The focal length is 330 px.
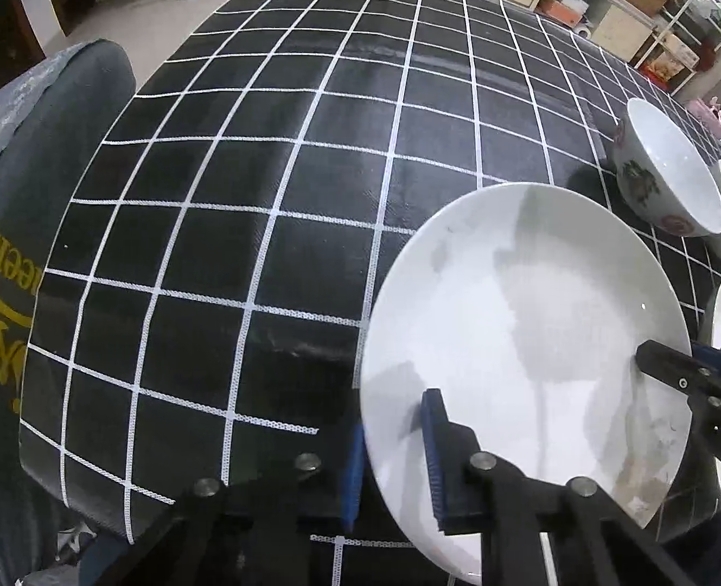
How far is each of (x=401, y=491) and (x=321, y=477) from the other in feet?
0.118

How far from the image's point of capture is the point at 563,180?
181 millimetres

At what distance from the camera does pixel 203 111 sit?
0.177 metres

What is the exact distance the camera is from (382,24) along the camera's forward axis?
0.224m

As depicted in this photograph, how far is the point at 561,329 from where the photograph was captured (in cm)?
14.0

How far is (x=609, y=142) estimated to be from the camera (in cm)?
20.5

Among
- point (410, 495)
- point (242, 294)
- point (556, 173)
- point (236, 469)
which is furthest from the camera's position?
point (556, 173)

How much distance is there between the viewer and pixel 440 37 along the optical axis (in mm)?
224

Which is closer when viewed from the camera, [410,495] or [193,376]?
[410,495]

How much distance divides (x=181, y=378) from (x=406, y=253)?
0.109 meters

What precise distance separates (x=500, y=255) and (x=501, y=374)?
0.175ft

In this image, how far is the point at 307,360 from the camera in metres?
0.136

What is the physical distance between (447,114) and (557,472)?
21.5 cm

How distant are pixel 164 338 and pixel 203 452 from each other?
0.176 ft

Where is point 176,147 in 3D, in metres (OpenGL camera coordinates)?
(-0.114, 0.089, -0.167)

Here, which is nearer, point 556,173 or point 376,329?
point 376,329

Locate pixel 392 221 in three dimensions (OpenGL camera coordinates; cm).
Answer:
(1.5, 3.5, -15.9)

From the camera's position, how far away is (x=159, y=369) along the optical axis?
0.424ft

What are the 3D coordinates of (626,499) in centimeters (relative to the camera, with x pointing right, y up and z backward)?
(13.6, -10.8, -10.6)

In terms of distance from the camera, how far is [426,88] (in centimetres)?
19.5

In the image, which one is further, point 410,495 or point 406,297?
point 406,297

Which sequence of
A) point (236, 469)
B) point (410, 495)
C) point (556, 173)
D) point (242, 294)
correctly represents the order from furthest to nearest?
point (556, 173) → point (242, 294) → point (236, 469) → point (410, 495)

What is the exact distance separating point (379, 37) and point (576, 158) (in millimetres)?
183
